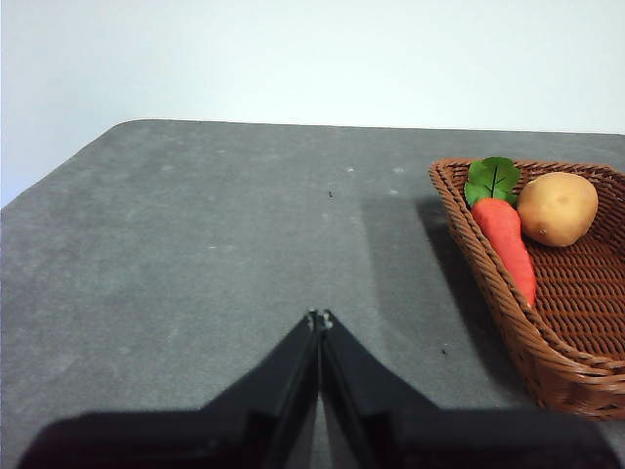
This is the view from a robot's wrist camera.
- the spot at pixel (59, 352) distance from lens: 11.5 inches
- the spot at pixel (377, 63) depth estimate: 27.9 inches
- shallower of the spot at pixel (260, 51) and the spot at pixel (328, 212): The spot at pixel (328, 212)
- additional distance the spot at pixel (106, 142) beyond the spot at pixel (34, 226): 9.0 inches
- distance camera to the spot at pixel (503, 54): 27.9 inches
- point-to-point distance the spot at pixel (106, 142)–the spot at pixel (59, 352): 17.6 inches
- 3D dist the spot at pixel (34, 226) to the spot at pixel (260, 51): 16.8 inches
